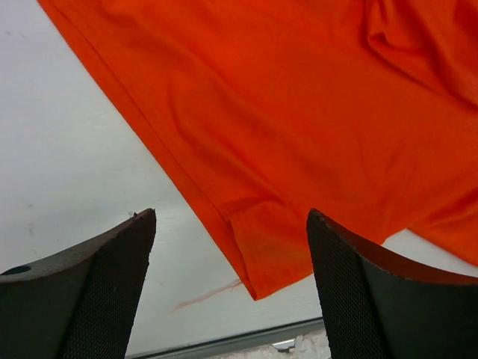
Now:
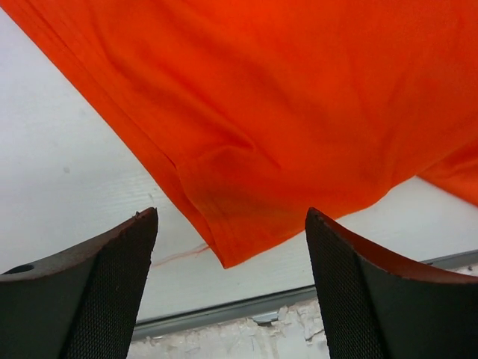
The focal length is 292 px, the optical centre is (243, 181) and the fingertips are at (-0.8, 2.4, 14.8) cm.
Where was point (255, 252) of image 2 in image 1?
[281, 286]
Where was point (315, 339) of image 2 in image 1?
out of view
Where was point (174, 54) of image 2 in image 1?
[229, 131]
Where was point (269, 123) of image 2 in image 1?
[297, 186]
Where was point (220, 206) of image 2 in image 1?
[256, 249]
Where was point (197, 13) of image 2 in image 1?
[249, 103]
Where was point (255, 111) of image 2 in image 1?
[287, 177]
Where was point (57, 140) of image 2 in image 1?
[127, 189]
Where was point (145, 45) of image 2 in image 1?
[208, 121]
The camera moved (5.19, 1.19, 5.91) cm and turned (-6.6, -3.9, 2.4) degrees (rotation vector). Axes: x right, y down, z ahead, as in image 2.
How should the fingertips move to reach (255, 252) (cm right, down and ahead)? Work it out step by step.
In image 1: (281, 286)
Lens distortion: small
With the camera's turn undone = (281, 286) rotated by (6.6, 3.9, -2.4) degrees = (303, 248)
Disparity in x = 303 − 255 = 48 px
Pixels from centre = 303 − 243 = 60 px
Depth = (focal length × move right − pixels from centre × move ahead) / disparity = (292 × 5.19 − 60 × 5.91) / 48 = (1515.48 − 354.6) / 48 = 1160.88 / 48 = 24.2 cm
Right of the camera = (x − centre x) × depth / focal length = (255 − 243) × 24.2 / 292 = 1.0 cm
Down from the camera = (y − centre y) × depth / focal length = (252 − 181) × 24.2 / 292 = 5.9 cm
Offset = (right, down, depth) − fingertips = (1.0, 5.9, 24.2) − (-0.8, 2.4, 14.8) = (1.8, 3.5, 9.4) cm
If I closed now, would that point be between the fingertips? no
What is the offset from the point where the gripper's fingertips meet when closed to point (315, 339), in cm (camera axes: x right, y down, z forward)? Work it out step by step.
In image 1: out of view, so can't triangulate
Estimated depth ≈ 26.5 cm
Right of the camera = (x − centre x) × depth / focal length = (315 − 243) × 26.5 / 292 = 6.5 cm
Down from the camera = (y − centre y) × depth / focal length = (339 − 181) × 26.5 / 292 = 14.3 cm
Offset = (right, down, depth) − fingertips = (6.5, 14.3, 26.5) − (-0.8, 2.4, 14.8) = (7.3, 11.9, 11.7) cm
If I closed now, would that point be between the fingertips? no
